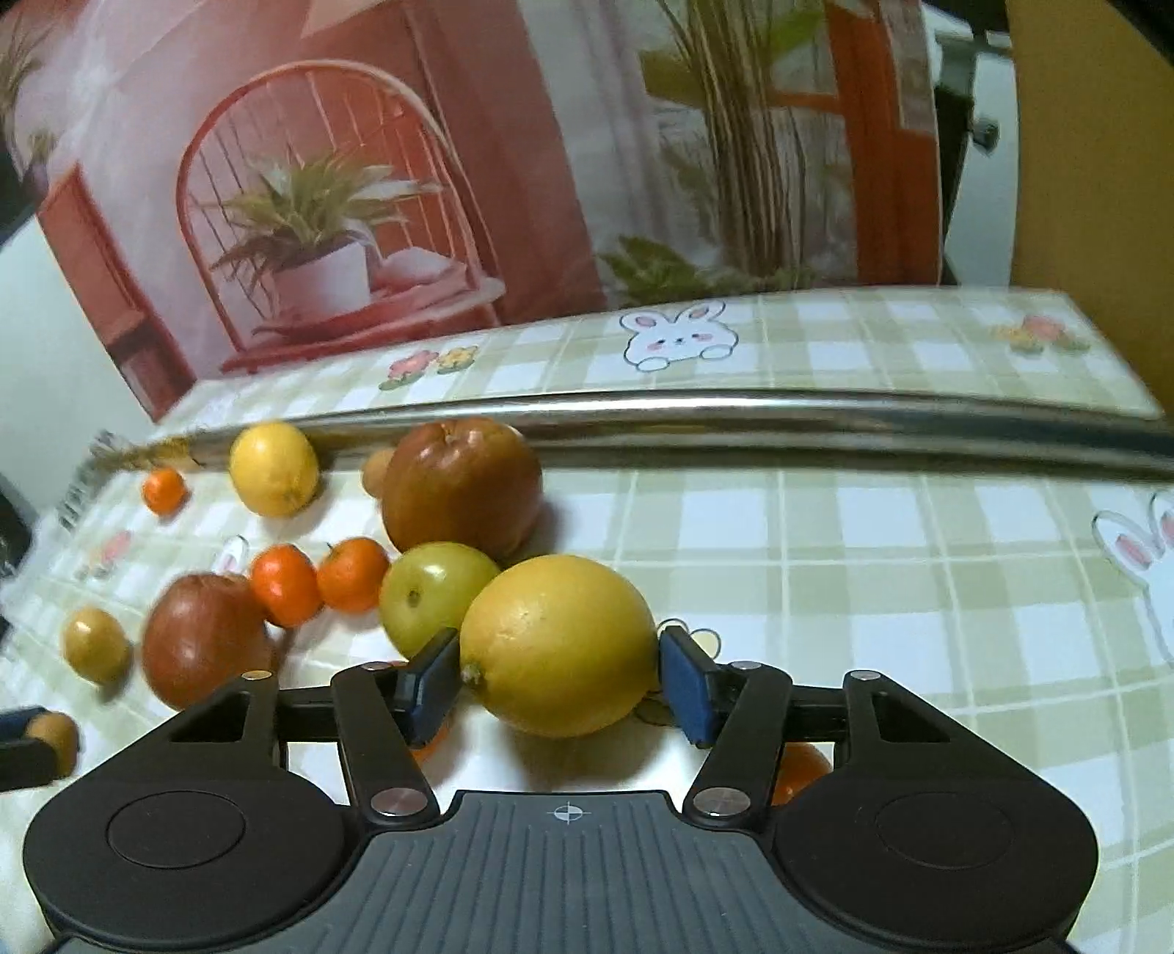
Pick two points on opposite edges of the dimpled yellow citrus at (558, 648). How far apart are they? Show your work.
True span ≈ 4.7 cm
Edges: (558, 555), (558, 737)
Span in pixels = 737 − 555 = 182 px
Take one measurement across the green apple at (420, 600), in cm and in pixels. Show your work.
True span ≈ 4.2 cm
Edges: (391, 641), (463, 544)
Span in pixels = √((463 − 391)² + (641 − 544)²) = 121 px
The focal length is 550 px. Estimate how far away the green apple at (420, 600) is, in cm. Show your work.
Depth = focal length × true span ÷ span in pixels = 550 × 4.2 ÷ 121 = 19.1 cm
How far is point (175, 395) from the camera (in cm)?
74.6
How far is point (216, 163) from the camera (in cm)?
46.3
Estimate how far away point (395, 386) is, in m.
0.380
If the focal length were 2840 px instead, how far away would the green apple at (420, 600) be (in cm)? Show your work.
Depth = focal length × true span ÷ span in pixels = 2840 × 4.2 ÷ 121 = 98.6 cm
